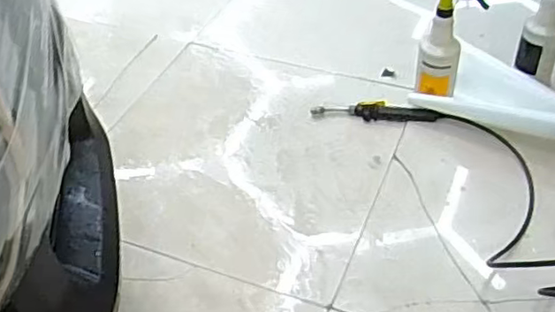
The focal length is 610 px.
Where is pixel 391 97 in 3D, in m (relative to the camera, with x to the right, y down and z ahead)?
(0.245, -0.126, 1.310)

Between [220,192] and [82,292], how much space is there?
510mm

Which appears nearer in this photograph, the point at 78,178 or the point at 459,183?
the point at 78,178

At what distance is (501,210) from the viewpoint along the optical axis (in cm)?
113.0

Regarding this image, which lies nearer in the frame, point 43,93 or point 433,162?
point 43,93

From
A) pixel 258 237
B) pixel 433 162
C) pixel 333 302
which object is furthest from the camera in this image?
pixel 433 162

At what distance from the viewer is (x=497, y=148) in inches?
46.12

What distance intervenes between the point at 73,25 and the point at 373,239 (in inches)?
39.50

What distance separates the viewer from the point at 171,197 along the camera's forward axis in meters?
1.155

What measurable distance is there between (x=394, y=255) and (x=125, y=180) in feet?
1.686

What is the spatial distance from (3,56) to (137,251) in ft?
2.030

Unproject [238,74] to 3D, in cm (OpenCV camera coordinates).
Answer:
(-9.1, -19.0, 143.4)

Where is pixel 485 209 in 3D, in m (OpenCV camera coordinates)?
(0.392, 0.100, 1.144)

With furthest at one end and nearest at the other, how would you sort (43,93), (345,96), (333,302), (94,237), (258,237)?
1. (345,96)
2. (258,237)
3. (333,302)
4. (94,237)
5. (43,93)

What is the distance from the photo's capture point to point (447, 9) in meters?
1.172

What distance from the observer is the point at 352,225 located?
3.596ft

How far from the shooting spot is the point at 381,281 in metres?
1.005

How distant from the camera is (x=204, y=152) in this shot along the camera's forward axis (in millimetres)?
1254

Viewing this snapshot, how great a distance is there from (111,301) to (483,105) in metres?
0.826

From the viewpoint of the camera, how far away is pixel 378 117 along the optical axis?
1305 mm

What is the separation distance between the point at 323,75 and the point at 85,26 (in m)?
0.650

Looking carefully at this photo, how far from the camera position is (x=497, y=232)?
43.95 inches
